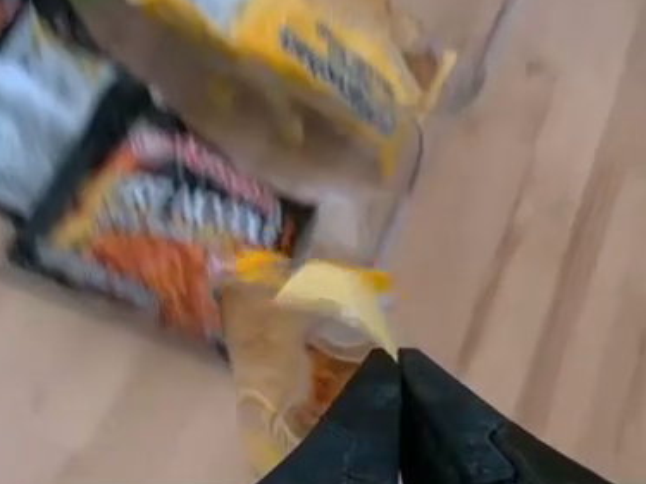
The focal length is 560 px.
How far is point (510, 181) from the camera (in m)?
0.424
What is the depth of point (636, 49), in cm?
48.6
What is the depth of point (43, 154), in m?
0.288
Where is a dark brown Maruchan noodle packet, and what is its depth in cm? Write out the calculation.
Pixel: (136, 235)
Opposite edges: (120, 300), (218, 154)
Apparent size = √((218 - 120)² + (300 - 154)²) = 176 px
True size ≈ 10.2 cm
Depth = focal length × true size / apparent size = 560 × 10.2 / 176 = 32.5 cm
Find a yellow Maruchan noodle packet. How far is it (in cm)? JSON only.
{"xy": [305, 324], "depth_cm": 10.9}
